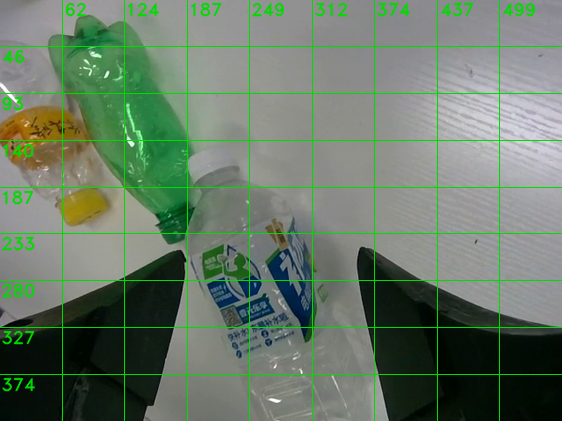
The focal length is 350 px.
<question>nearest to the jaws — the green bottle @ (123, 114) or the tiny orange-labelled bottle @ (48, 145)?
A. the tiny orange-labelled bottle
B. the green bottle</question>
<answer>B.</answer>
